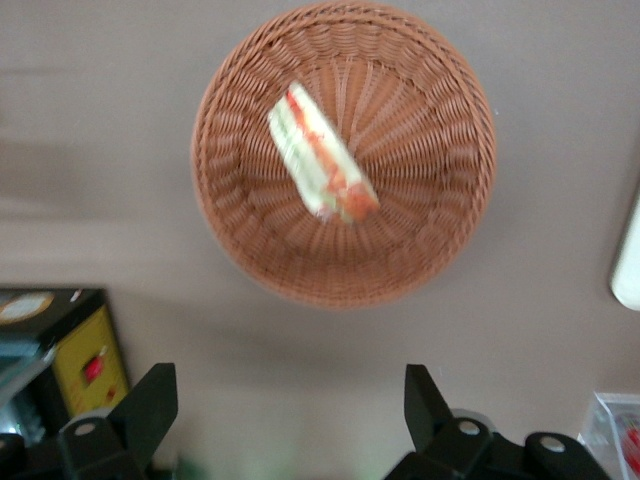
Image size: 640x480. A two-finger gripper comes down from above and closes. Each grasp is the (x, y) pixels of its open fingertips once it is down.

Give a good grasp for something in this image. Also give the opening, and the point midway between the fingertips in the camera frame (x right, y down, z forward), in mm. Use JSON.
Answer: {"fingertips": [[295, 205], [367, 147]], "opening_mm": 80, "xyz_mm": [7, -58, 332]}

